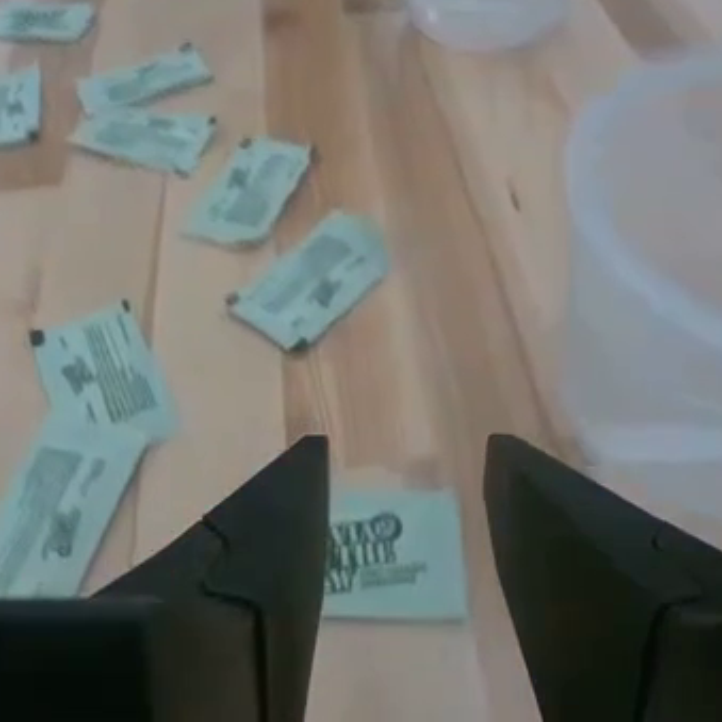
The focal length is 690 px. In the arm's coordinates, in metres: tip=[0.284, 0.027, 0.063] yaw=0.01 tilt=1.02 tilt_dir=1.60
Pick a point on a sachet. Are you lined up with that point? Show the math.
Sachet: pixel (384, 552)
Spot straight below the gripper: (399, 622)
Error right in the image ≈ -0.004 m
Error up in the image ≈ 0.018 m
Image right, in the arm's axes = (cos(yaw), sin(yaw)) = (cos(0.01), sin(0.01)) = (1.000, 0.010)
Image up, in the arm's axes = (-sin(yaw), cos(yaw)) = (-0.010, 1.000)
Move = error right * image right + error up * image up = -0.004 * (1.000, 0.010) + 0.018 * (-0.010, 1.000) = (-0.004, 0.018) m
Target = tip + move = (0.284, 0.027) + (-0.004, 0.018) = (0.280, 0.045) m
Distance to move = sqrt((-0.004)^2 + 0.018^2) = 0.018 m
Lined up (within 0.02 m)? 0.018 < 0.02, so yes
